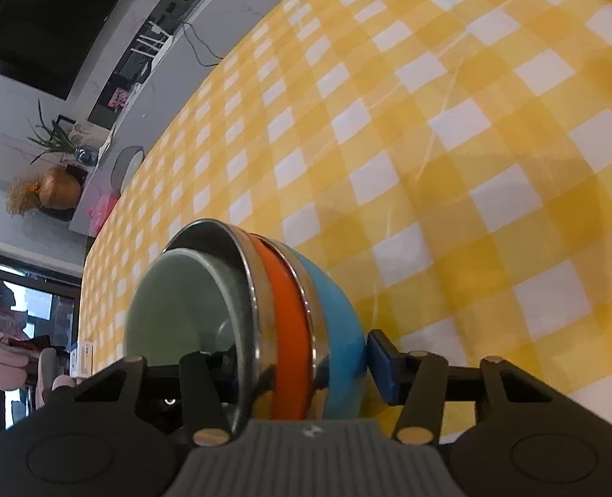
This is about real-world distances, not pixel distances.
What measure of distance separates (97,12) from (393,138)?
1.79m

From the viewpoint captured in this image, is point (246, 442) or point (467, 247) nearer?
point (246, 442)

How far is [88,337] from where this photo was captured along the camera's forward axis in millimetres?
598

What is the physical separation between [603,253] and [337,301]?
0.12 metres

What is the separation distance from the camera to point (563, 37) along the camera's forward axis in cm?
13.0

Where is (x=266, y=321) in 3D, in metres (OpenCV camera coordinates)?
(-0.012, 0.022, 0.103)

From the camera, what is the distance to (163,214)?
1.425 ft

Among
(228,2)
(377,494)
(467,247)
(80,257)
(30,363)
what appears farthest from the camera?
(80,257)

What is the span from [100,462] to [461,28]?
27.3cm

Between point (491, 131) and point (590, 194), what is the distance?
6.5cm

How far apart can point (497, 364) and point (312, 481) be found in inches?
2.37

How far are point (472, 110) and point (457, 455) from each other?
0.18m

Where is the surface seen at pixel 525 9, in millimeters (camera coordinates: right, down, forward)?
(139, -155, 149)

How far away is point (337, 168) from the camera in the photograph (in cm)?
23.6

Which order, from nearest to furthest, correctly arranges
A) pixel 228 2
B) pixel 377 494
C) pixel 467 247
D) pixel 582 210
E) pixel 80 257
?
pixel 377 494 < pixel 582 210 < pixel 467 247 < pixel 228 2 < pixel 80 257

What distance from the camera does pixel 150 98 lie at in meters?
1.54

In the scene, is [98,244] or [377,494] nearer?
[377,494]

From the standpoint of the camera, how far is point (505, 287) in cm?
14.1

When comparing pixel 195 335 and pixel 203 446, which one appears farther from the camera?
pixel 195 335

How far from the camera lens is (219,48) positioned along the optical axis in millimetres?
1406

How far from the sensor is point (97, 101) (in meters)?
1.70

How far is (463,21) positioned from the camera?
183mm

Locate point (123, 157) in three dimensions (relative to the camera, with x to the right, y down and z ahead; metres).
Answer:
(-0.825, -0.412, 1.376)
